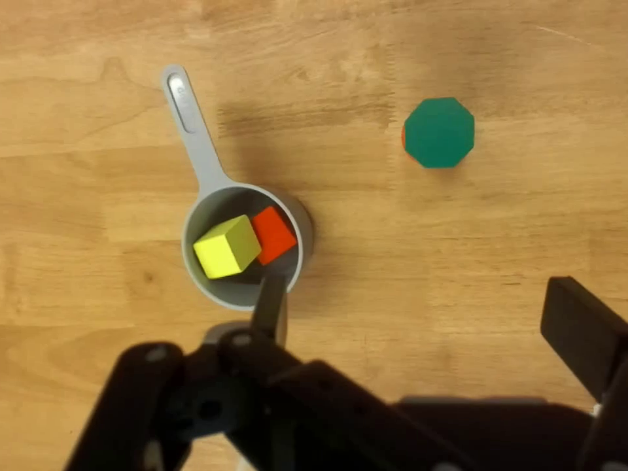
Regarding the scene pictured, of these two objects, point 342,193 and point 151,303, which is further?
point 151,303

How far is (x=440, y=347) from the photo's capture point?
1.184ft

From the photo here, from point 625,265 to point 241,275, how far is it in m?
0.272

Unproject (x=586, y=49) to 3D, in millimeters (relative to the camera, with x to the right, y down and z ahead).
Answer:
(175, -120, 306)

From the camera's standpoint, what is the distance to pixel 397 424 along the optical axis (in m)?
0.079

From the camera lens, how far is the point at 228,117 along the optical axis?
1.216 ft

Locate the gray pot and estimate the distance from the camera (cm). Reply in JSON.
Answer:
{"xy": [214, 210], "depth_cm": 34.7}

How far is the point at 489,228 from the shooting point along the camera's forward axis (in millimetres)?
338

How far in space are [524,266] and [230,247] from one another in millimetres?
206

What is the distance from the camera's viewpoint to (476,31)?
0.320 m

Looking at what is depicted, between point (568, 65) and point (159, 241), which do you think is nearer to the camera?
point (568, 65)

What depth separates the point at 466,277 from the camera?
34.8cm

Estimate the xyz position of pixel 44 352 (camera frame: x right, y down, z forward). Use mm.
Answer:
(-251, 109, 451)

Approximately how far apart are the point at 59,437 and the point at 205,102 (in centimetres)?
34.9

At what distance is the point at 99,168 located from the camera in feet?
1.329

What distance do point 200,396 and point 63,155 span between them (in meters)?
0.368

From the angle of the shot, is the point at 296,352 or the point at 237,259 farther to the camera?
the point at 296,352

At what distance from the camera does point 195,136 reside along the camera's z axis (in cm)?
31.8
